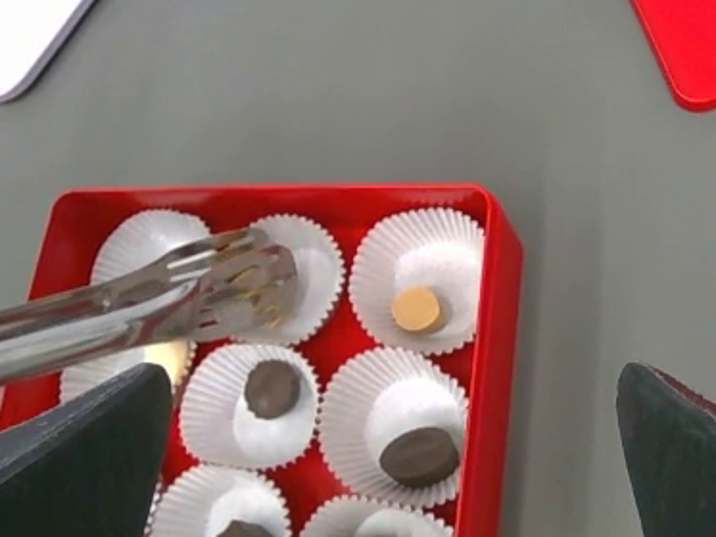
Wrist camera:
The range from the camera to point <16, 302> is 493 millimeters.
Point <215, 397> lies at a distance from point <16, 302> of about 180 millimeters.
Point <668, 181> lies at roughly 359 millimeters from the camera.
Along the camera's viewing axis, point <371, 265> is 383 millimeters out.
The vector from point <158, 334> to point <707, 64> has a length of 297 millimeters.
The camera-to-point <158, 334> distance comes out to 345 millimeters.
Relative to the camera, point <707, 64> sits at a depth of 366 millimeters.
